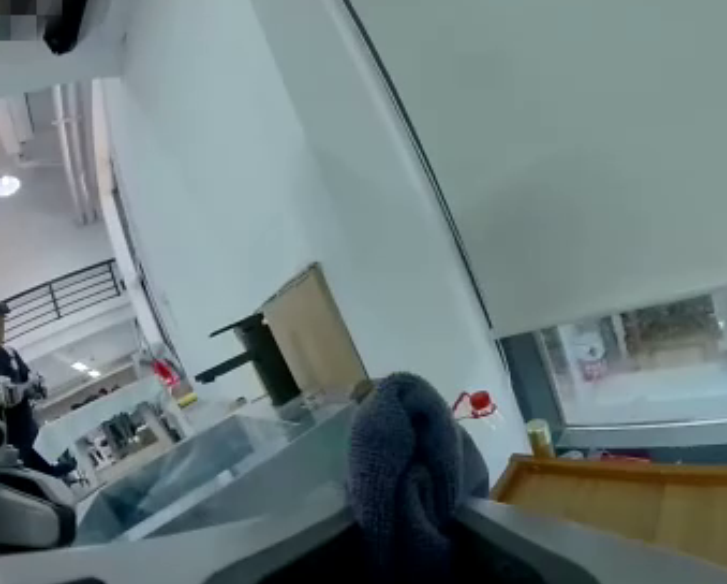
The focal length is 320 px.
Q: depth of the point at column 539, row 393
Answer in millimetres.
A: ~608 mm
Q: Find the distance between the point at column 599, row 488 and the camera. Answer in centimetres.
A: ~20.7 cm
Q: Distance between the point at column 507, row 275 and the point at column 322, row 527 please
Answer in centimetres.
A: ~51.9 cm
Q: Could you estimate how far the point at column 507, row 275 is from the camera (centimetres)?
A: ~51.4 cm
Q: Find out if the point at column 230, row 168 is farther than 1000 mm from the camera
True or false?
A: False
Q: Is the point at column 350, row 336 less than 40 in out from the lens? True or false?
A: True
